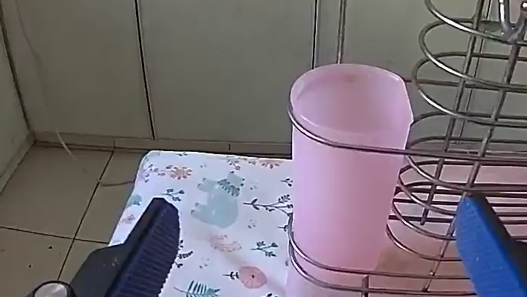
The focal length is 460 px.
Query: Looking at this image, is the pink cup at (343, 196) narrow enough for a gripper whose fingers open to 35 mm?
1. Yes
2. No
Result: 2
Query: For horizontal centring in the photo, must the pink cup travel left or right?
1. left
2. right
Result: 1
